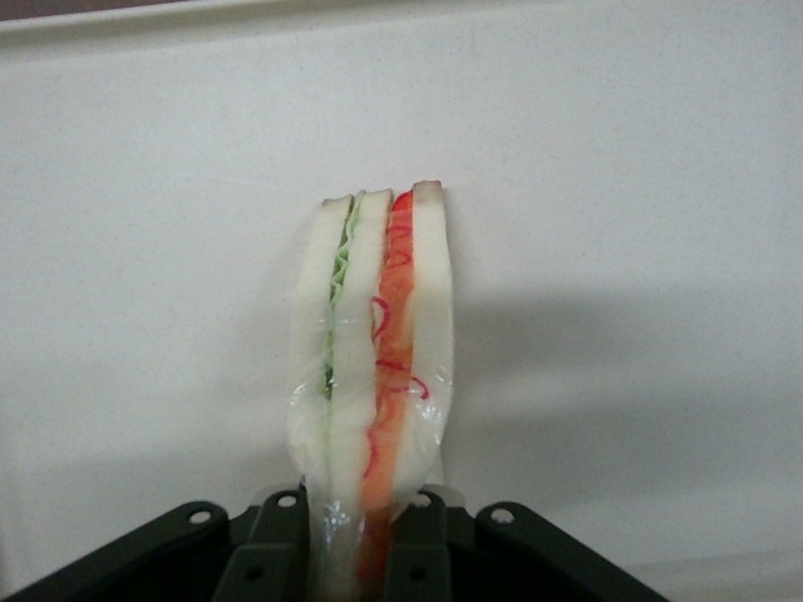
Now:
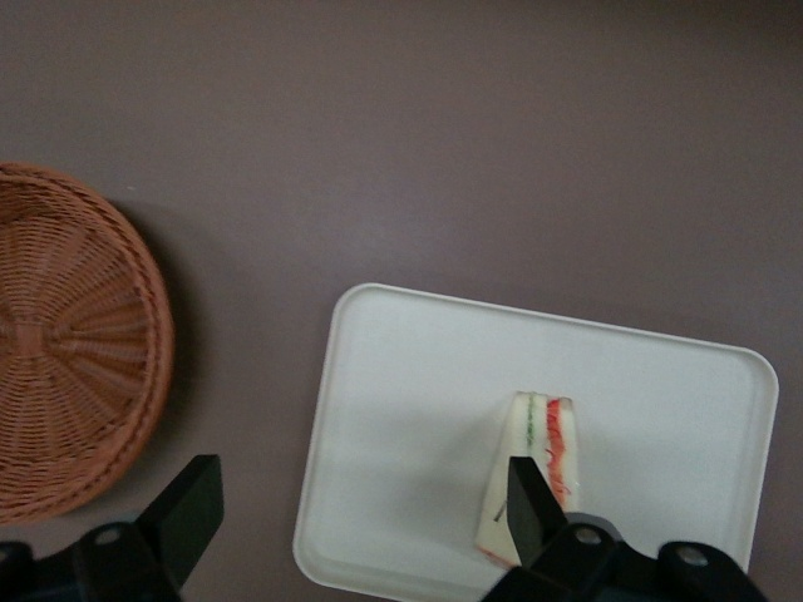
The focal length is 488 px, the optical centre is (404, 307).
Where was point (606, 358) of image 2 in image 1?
[488, 69]
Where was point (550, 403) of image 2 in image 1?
[395, 202]
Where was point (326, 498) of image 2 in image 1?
[29, 522]
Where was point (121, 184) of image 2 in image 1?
out of view
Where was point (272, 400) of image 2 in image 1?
out of view
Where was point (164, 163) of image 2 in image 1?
out of view
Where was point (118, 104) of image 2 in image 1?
out of view
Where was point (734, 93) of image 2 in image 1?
out of view
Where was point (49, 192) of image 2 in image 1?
out of view
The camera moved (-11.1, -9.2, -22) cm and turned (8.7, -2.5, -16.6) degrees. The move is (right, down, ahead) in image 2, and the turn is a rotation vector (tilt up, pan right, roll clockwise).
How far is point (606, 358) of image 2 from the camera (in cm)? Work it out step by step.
Match in image 1: (488, 69)
Lens distortion: small
Corrected for the turn = (488, 69) rotated by (-8.7, 2.5, 16.6) degrees = (556, 187)
Parallax in y = 187 − 358 = -171 px
Pixels from centre = 187 − 307 = -120 px
Depth = (focal length × move down − pixels from centre × move ahead) ÷ parallax = (488 × (-9.2) − (-120) × (-22)) ÷ (-171) = (-4489.6 − 2640) ÷ (-171) = -7129.6 ÷ (-171) = 41.7 cm
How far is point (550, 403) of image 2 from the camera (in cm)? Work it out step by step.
Match in image 1: (395, 202)
Lens distortion: small
Corrected for the turn = (395, 202) rotated by (-8.7, 2.5, 16.6) degrees = (435, 281)
Parallax in y = 281 − 403 = -122 px
Pixels from centre = 281 − 307 = -26 px
Depth = (focal length × move down − pixels from centre × move ahead) ÷ parallax = (488 × (-9.2) − (-26) × (-22)) ÷ (-122) = (-4489.6 − 572) ÷ (-122) = -5061.6 ÷ (-122) = 41.5 cm
